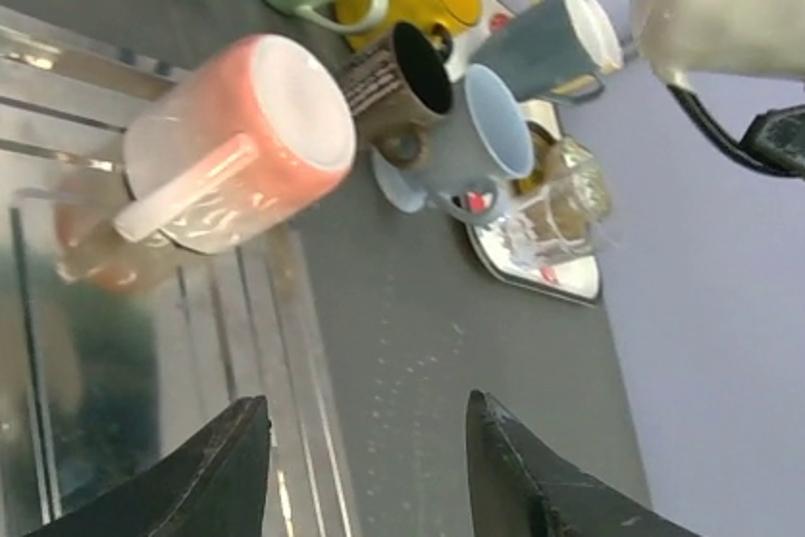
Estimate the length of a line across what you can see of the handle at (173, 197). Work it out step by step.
Physical span ≈ 7.3 cm
Edges: (120, 232), (255, 144)
Span in the image = sqrt((255 - 120)^2 + (232 - 144)^2) = 161 px
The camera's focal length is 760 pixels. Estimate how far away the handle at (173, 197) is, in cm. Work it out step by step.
Distance = focal length * physical span / span in the image = 760 * 7.3 / 161 = 34.5 cm
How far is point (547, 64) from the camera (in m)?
0.706
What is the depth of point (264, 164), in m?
0.344
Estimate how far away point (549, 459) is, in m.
0.109
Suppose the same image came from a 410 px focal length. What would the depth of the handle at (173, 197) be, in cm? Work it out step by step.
Distance = focal length * physical span / span in the image = 410 * 7.3 / 161 = 18.6 cm
